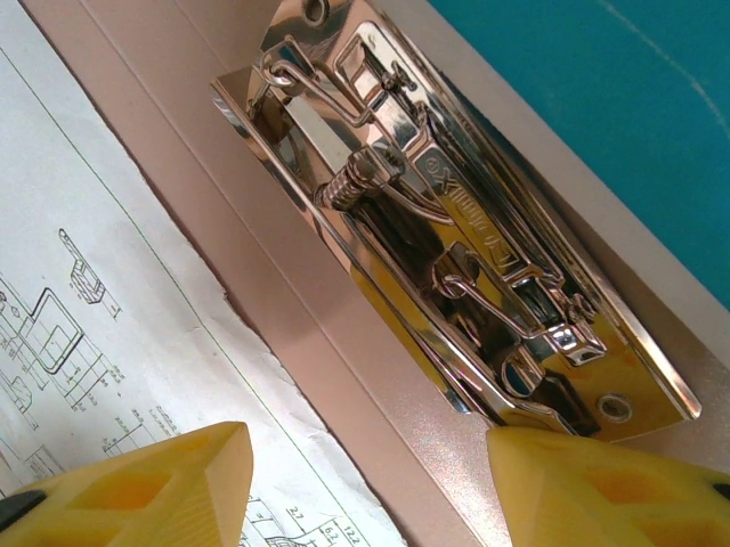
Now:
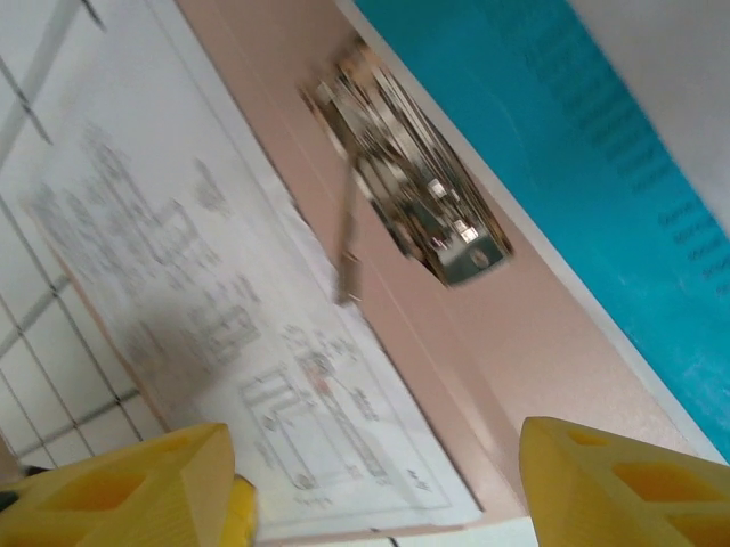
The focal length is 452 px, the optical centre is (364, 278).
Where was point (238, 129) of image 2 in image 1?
[119, 169]
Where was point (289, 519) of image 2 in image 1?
out of view
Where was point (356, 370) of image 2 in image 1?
out of view
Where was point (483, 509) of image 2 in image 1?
out of view
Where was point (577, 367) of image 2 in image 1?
out of view
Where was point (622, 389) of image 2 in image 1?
out of view
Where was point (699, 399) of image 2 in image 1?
out of view
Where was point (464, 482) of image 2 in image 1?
out of view
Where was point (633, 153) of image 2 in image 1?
out of view
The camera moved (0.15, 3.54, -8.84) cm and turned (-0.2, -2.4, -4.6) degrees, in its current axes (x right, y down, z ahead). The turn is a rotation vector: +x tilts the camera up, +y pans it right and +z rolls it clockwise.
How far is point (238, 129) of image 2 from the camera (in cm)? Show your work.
Match in image 1: (119, 169)
Lens distortion: small
Corrected for the turn = (119, 169) rotated by (0.2, 2.4, 4.6) degrees = (152, 151)
Shift in x = 152 − 238 = -86 px
Pixels from centre = 152 − 364 = -212 px
Depth = (focal length × move right − pixels from centre × move ahead) ÷ shift = (452 × 0.15 − (-212) × (-8.84)) ÷ (-86) = (67.8 − 1874.08) ÷ (-86) = -1806.28 ÷ (-86) = 21.0 cm
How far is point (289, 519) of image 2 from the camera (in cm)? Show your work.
Match in image 1: out of view, so can't triangulate
Depth ≈ 28.4 cm
